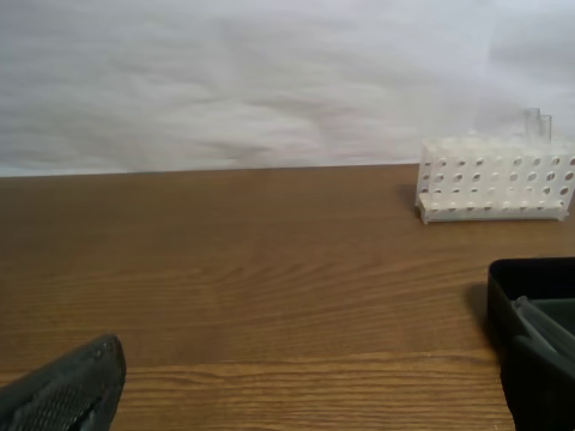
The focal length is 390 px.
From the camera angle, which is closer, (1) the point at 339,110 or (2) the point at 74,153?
(1) the point at 339,110

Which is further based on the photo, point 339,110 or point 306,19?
point 339,110

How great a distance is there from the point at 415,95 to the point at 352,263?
0.309m

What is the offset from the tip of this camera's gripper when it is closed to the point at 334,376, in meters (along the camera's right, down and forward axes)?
(0.031, 0.088, 0.200)

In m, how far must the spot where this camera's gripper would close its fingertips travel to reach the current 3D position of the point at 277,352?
0.237

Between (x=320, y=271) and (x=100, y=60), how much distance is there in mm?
437

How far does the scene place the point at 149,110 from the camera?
0.598m

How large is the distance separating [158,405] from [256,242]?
0.696 ft

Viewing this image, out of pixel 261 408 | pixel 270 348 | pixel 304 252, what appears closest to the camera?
pixel 261 408

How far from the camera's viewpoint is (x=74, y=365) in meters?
0.084

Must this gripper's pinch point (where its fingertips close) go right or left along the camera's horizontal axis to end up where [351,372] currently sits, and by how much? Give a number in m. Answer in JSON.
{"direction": "right", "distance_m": 0.044}

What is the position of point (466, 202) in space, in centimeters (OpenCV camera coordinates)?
(21.9, -1.5, 46.1)

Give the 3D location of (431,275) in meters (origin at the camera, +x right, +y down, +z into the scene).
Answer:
(0.148, 0.062, 0.389)

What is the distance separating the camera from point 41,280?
0.422 metres

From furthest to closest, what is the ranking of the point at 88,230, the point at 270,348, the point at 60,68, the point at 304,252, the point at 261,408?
1. the point at 60,68
2. the point at 88,230
3. the point at 304,252
4. the point at 270,348
5. the point at 261,408

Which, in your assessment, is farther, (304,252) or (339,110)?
(339,110)

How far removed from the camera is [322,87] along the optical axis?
574 millimetres

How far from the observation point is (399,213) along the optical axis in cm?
50.1

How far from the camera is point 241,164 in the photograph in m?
0.640

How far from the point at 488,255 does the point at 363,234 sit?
0.140 metres

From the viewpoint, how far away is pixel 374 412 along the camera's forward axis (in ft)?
0.879

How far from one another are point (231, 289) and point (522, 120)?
523 millimetres

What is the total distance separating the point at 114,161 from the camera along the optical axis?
0.642m

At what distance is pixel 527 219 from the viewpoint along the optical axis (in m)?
0.469

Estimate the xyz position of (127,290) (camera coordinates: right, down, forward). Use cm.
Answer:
(-16.0, 7.5, 40.0)

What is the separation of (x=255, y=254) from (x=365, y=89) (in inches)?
12.12

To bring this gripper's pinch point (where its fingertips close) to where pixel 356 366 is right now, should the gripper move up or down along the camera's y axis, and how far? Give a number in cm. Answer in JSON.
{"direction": "down", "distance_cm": 8.3}
